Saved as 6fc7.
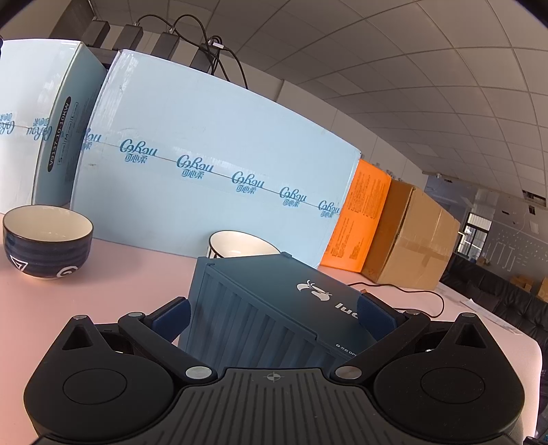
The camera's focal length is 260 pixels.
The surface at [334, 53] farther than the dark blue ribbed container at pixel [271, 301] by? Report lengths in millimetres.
around 2365 mm

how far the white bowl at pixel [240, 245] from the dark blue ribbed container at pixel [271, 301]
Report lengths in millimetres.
around 284 mm

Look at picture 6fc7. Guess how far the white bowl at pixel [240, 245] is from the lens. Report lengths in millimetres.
around 417 mm

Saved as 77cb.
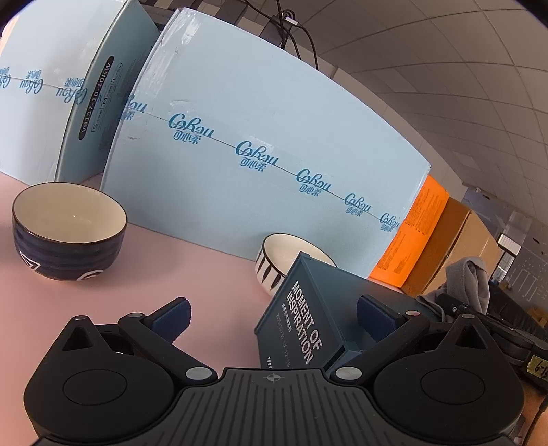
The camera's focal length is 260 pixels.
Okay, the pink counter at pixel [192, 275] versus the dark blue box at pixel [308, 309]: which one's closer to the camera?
the dark blue box

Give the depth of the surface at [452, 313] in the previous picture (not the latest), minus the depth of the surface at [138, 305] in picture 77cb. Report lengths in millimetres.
415 mm

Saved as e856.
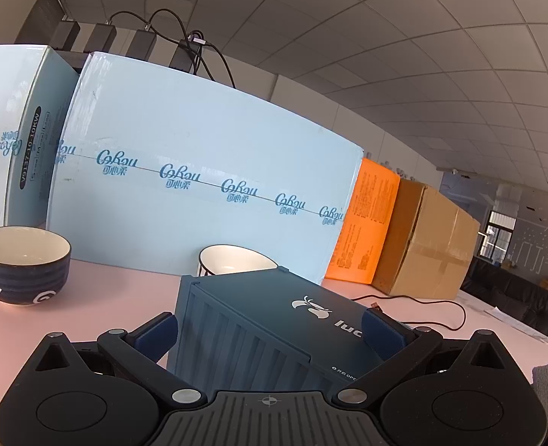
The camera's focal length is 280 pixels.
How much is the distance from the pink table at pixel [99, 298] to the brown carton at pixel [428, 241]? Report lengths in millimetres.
around 714 mm

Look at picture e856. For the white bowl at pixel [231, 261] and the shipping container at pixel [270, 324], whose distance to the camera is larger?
the white bowl

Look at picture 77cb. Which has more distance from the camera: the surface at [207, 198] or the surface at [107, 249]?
the surface at [207, 198]

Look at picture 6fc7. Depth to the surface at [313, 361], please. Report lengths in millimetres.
around 113 mm

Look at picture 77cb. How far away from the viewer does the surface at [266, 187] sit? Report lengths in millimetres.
around 336 mm

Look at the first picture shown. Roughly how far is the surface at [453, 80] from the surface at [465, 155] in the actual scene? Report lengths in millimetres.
around 2212 mm

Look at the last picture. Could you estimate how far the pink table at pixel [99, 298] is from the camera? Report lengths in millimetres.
around 263 mm

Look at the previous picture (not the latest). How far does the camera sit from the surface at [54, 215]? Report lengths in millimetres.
around 193 mm

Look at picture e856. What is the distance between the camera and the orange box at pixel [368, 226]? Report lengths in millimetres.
around 662 mm

